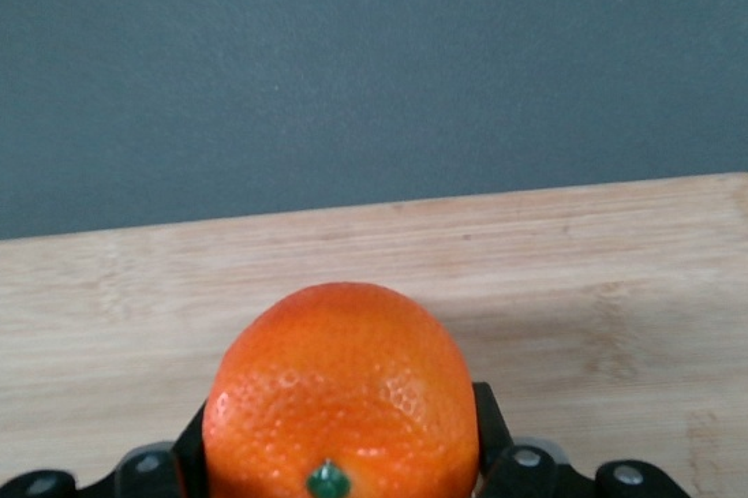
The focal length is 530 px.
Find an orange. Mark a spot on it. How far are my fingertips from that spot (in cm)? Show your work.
Where the fingertips would meet: pixel (354, 429), depth ≈ 16.4 cm
Orange: pixel (339, 429), depth ≈ 10.8 cm
Forward = object depth - fingertip depth = 10.8 - 16.4 = -5.6 cm
Right of the fingertips ≈ 0.0 cm
Down from the fingertips ≈ -2.2 cm
Straight-line distance = sqrt(forward^2 + right^2 + down^2) = sqrt((-5.6)^2 + 0.0^2 + (-2.2)^2) = 6.0 cm
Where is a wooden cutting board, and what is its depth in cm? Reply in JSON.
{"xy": [606, 304], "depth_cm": 18.7}
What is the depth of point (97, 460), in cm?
20.3
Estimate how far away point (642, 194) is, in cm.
18.6
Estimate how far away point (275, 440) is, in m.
0.108
